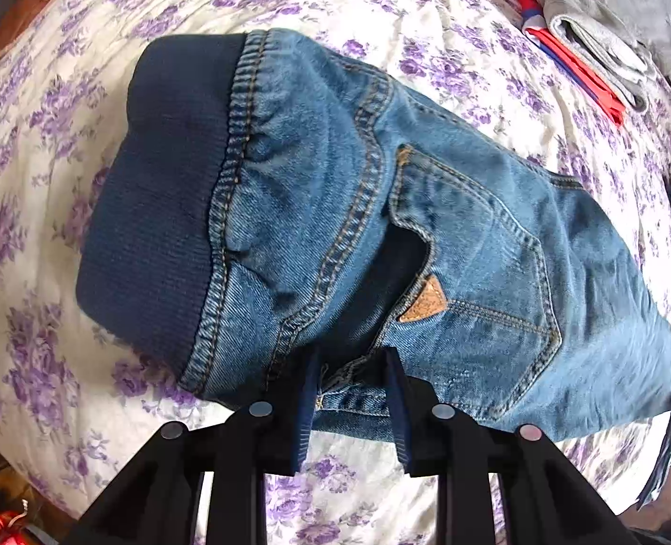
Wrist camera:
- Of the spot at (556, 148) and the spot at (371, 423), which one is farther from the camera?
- The spot at (556, 148) is further.
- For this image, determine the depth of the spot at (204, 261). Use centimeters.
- The camera is 8.1 centimeters from the spot at (204, 261).
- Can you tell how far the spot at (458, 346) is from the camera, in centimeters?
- Around 12.2 centimeters.
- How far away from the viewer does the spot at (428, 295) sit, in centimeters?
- Depth: 11.1 centimeters.
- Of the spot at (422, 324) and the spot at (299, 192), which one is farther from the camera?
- I think the spot at (422, 324).
